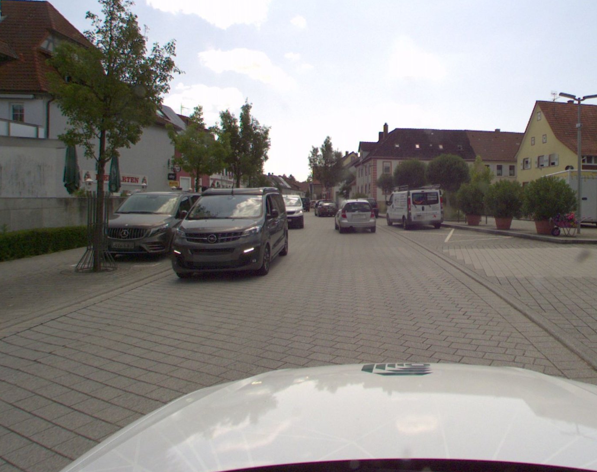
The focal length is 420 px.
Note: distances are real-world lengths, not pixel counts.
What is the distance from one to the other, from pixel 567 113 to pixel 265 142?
3759cm

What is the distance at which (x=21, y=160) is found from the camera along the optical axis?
14328 mm

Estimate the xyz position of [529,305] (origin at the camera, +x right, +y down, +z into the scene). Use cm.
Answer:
(329, 100, 551)

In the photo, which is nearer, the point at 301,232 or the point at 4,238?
the point at 4,238

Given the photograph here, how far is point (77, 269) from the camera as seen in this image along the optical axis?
11.3m

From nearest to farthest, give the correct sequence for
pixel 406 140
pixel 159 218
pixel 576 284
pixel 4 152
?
pixel 576 284 < pixel 159 218 < pixel 4 152 < pixel 406 140

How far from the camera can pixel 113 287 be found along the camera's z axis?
913 cm

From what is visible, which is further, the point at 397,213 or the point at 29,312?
the point at 397,213

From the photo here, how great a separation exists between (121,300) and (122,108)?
5.45 m

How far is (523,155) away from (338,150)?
2513 cm

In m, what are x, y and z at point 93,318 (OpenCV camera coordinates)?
(-2.77, 1.12, 6.84)

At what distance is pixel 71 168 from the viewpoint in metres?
20.8

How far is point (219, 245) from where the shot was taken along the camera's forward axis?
30.8 ft

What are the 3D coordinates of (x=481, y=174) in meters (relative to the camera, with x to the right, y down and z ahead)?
(19.66, -6.37, 41.61)

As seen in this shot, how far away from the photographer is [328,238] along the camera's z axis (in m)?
18.6

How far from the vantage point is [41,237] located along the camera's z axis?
14.0m

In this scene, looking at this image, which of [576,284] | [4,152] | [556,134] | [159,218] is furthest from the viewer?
[556,134]

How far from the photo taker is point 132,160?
110 ft

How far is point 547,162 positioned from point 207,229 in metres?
43.8

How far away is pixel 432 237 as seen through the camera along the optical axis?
16.1 m

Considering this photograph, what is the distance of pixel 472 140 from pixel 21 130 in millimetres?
50688

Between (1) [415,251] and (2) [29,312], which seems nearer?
(2) [29,312]

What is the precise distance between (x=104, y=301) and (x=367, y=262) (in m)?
5.62
